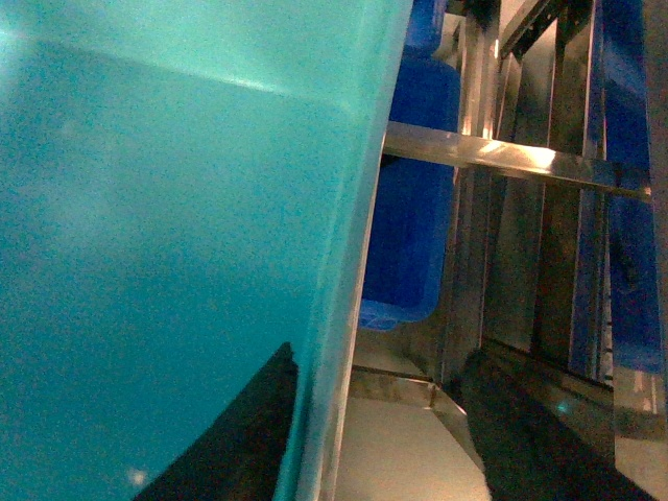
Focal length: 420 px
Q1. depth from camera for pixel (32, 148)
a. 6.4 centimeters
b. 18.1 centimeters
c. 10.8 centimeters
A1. b.

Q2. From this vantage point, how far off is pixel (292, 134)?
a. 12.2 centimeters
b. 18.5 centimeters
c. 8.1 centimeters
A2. b.

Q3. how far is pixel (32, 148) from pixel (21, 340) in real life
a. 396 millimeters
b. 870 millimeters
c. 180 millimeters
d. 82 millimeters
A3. d.

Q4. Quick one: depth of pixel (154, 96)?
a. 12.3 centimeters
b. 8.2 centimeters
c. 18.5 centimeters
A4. c.

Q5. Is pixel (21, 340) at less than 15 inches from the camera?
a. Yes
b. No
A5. a.

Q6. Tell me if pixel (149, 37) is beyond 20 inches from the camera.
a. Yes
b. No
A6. b.

